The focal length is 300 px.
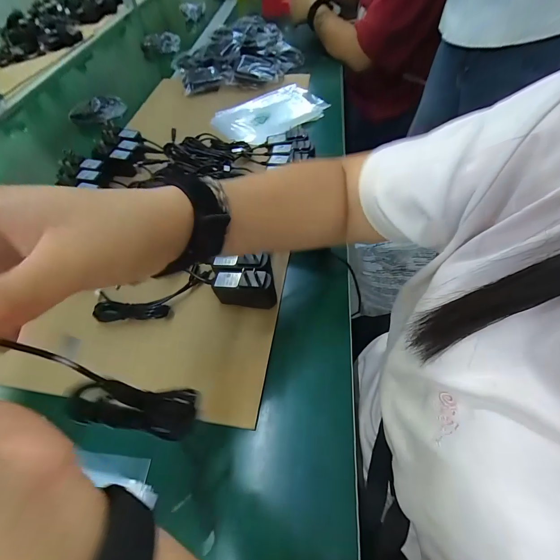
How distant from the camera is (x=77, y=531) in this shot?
0.099m

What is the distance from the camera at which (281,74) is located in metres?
0.762

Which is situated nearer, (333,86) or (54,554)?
(54,554)

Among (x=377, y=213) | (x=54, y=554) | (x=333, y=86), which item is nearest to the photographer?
(x=54, y=554)

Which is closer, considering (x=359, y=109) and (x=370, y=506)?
(x=370, y=506)

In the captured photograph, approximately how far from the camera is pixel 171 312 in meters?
0.379

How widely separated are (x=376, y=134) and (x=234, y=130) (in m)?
0.582

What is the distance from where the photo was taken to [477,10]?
1.421 ft

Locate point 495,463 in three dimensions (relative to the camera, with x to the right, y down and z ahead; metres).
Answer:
(0.114, 0.097, 0.157)

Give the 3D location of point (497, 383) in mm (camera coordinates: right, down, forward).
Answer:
(127, 60, 174)

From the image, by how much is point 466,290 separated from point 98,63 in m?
1.599

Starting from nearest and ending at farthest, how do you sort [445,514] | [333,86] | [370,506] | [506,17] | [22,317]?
[22,317] → [445,514] → [370,506] → [506,17] → [333,86]

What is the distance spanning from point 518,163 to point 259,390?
28.6 centimetres

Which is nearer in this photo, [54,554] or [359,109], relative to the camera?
[54,554]

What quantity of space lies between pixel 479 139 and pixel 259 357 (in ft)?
0.896

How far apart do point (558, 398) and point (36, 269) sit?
244 millimetres

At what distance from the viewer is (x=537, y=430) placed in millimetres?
149

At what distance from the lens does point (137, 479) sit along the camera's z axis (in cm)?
27.8

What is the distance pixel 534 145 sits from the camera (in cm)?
16.1

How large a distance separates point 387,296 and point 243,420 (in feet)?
1.800

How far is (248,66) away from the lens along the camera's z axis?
27.22 inches

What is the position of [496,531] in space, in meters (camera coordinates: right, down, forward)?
(0.104, 0.121, 0.143)

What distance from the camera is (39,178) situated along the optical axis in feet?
2.991
